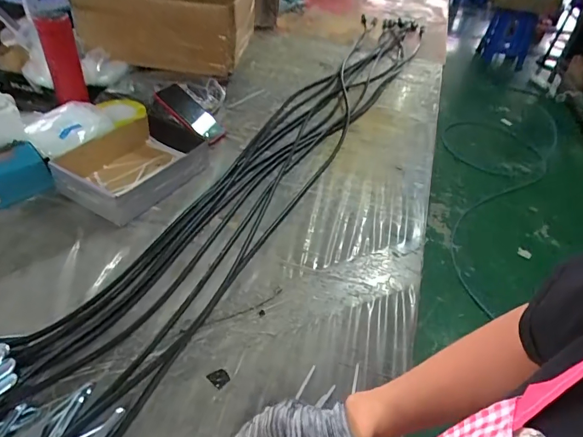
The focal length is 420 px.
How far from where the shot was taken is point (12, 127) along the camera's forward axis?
29.36 inches

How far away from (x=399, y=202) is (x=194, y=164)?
42.1 cm

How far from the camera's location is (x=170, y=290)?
0.615 m

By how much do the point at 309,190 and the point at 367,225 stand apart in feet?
0.473

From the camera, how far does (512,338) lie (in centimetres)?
34.4

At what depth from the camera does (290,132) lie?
1006 millimetres

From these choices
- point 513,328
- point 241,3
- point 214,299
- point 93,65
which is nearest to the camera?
point 513,328

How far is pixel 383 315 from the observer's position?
62.0 cm

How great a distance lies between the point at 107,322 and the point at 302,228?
35.2cm

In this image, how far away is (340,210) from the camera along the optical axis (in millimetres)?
804

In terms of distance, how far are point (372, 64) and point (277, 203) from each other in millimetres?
670

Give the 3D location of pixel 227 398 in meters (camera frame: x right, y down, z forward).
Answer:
(-0.079, 0.221, 0.512)

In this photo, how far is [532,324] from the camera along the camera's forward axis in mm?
292

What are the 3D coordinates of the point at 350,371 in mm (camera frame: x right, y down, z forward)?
(79, 203, 553)

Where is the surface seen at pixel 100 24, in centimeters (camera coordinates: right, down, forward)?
(-48.1, -48.8, 104.9)

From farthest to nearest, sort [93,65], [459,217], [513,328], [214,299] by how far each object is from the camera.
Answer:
[459,217] > [93,65] > [214,299] > [513,328]

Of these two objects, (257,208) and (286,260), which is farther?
(257,208)

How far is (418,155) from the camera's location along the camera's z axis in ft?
3.103

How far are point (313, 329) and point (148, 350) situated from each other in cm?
22.4

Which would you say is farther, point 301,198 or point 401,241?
point 301,198

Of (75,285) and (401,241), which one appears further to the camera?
(401,241)

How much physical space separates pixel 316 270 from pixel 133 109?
0.544m

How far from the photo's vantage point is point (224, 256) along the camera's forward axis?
2.222 feet
